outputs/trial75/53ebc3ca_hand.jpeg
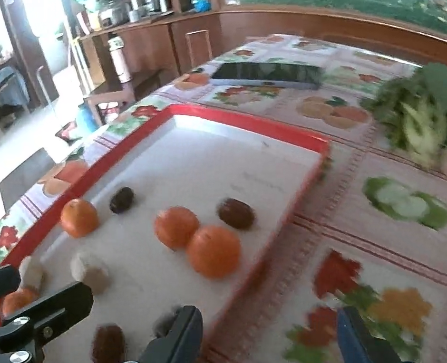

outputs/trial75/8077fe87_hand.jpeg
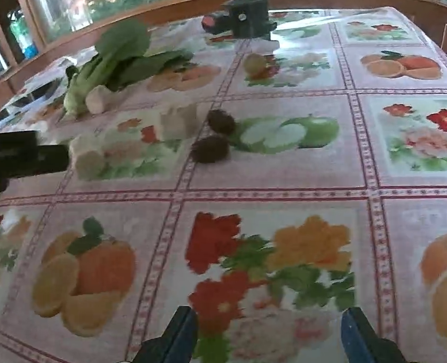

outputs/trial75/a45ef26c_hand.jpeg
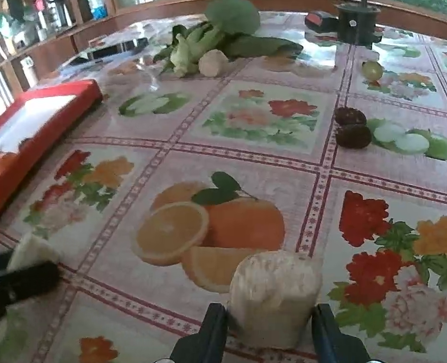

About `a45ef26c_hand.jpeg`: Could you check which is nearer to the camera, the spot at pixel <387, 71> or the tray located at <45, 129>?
The tray located at <45, 129>
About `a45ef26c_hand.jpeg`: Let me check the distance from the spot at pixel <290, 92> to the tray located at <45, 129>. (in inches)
About 9.6 in
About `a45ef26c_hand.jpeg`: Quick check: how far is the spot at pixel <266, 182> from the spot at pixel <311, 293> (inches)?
About 3.8 in
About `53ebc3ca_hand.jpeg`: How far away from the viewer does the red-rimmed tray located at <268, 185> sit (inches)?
About 10.0 in
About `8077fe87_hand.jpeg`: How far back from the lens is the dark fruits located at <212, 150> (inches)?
About 7.9 in
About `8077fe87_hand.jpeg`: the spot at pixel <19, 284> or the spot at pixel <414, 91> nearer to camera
The spot at pixel <19, 284>
